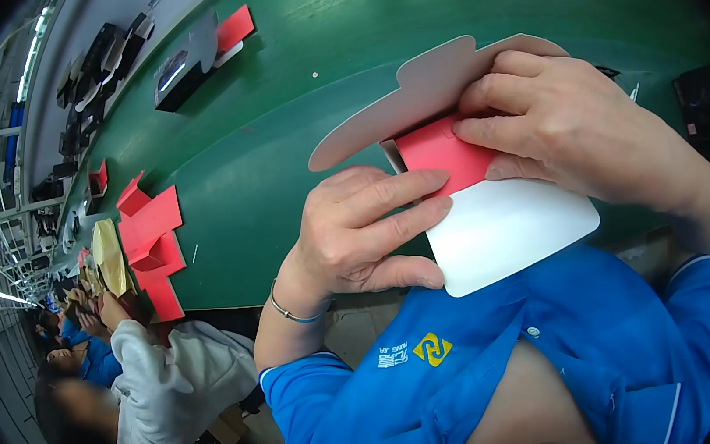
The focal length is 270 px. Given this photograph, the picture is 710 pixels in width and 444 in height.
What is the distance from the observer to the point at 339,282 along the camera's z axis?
17.0cm

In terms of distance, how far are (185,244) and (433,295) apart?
0.49 metres

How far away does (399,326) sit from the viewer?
226 mm

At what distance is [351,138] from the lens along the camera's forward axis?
0.570ft

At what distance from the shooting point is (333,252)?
15.3 cm

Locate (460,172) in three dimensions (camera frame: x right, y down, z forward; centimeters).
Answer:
(6.9, -3.3, 16.5)

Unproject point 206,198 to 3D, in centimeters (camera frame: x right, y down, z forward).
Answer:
(-27.2, -4.7, 43.9)

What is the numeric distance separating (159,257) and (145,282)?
0.469 ft

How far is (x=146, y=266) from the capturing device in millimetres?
546

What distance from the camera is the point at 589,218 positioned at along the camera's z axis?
11.0 centimetres

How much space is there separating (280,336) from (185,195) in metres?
0.37

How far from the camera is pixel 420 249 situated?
164 mm

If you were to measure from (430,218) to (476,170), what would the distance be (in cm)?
4.7

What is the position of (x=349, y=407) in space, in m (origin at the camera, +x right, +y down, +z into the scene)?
(-0.005, 0.150, 0.180)

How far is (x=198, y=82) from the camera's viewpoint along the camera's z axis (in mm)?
419

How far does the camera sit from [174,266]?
0.49 meters

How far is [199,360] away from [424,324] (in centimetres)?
62.4
